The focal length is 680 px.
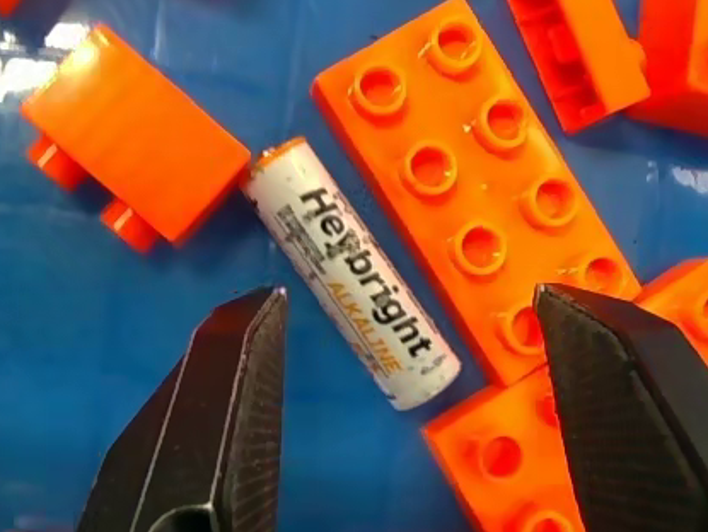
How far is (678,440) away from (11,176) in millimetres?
105

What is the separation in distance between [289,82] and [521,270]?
53mm

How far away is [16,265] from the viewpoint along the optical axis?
11.0 cm

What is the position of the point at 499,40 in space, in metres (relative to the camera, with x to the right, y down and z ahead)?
(0.027, -0.043, 0.130)

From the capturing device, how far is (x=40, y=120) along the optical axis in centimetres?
9.9

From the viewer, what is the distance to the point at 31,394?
10.9cm

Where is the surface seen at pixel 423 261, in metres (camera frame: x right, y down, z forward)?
(0.012, -0.001, 0.118)

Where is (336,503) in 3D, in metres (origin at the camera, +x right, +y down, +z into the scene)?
(-0.003, 0.042, 0.118)

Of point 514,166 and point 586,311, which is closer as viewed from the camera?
point 586,311

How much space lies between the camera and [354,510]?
0.387 feet

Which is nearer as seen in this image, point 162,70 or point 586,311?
point 586,311

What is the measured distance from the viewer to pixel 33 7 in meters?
0.113

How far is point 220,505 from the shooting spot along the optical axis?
60 millimetres

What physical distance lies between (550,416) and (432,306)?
0.027 meters

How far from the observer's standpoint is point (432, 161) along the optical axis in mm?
117

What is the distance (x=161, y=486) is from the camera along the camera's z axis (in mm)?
61

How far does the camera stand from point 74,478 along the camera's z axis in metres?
0.110

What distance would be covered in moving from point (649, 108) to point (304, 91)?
6.4 cm

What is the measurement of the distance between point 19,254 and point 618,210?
110 millimetres

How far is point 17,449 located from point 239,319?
0.048 meters
